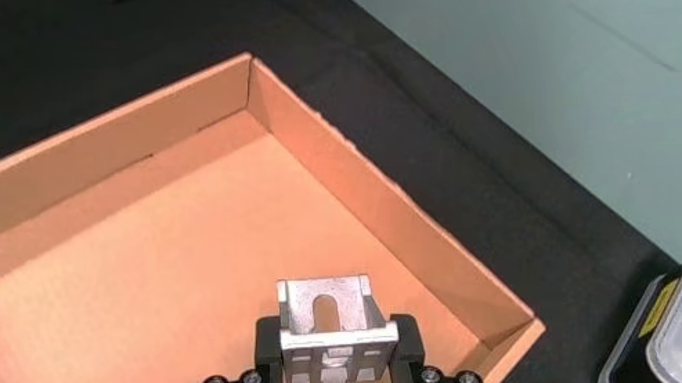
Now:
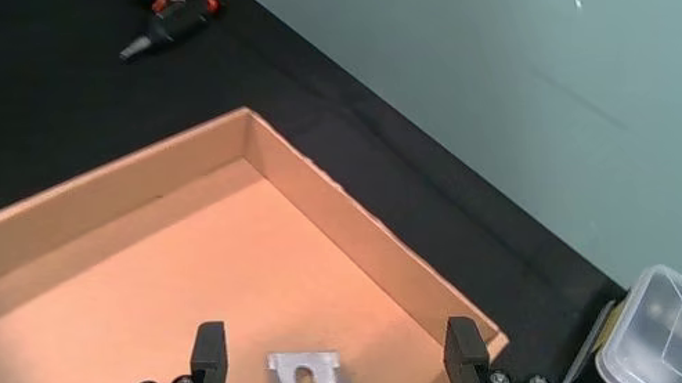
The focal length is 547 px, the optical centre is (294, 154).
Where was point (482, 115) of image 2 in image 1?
[509, 57]
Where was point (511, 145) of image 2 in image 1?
[540, 90]
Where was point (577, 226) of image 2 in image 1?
[608, 177]
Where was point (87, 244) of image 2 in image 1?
[68, 210]
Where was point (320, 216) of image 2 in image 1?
[331, 178]
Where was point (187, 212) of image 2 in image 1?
[181, 173]
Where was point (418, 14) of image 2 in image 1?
out of view
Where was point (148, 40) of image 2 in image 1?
out of view
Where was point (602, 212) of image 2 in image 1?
[637, 163]
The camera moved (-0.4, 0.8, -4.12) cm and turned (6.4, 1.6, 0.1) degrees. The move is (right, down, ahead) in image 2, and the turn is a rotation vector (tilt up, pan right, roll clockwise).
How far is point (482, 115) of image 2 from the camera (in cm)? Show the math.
Same point in image 1: (509, 57)
Lens distortion: small
Without the rotation = (509, 57) rotated by (-6.4, -1.6, -0.1) degrees = (489, 119)
Parallax in x = 489 - 482 = 7 px, too small to triangulate
Depth ≈ 71.1 cm
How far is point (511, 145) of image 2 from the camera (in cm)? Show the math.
Same point in image 1: (540, 90)
Lens distortion: small
Without the rotation = (540, 90) rotated by (-6.4, -1.6, -0.1) degrees = (520, 151)
Parallax in x = 520 - 511 = 9 px, too small to triangulate
Depth ≈ 69.3 cm
